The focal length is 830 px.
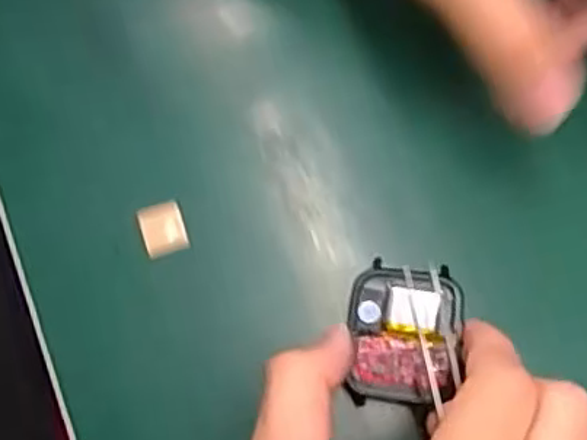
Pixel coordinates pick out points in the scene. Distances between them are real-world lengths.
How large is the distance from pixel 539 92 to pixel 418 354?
0.094 metres

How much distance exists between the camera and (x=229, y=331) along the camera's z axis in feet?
1.080

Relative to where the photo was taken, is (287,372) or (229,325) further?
(229,325)

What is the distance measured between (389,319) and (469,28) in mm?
99

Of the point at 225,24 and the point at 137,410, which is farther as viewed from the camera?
the point at 225,24

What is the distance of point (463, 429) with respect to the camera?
213 mm

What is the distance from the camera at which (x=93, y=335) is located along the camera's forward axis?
1.038ft

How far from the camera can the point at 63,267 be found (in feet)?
1.038

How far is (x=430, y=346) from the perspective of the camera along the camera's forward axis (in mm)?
277

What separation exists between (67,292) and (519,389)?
174 millimetres

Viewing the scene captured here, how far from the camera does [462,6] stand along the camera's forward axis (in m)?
0.248

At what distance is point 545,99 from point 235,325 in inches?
5.83

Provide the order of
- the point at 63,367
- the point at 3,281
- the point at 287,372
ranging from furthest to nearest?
1. the point at 3,281
2. the point at 63,367
3. the point at 287,372

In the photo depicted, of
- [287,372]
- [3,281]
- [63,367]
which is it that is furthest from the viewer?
[3,281]

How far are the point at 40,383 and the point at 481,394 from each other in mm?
328

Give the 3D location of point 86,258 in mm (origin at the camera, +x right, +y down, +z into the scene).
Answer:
(-79, 15, 319)

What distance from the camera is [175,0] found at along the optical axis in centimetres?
36.5

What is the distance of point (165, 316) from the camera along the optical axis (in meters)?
0.324

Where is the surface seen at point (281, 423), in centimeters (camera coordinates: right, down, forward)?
(-0.3, 6.1, 24.8)

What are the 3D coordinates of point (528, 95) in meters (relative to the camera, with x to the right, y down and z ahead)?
(0.074, -0.039, 0.260)

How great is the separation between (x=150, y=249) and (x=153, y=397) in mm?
56

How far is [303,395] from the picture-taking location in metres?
0.252

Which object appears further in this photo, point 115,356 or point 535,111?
point 115,356
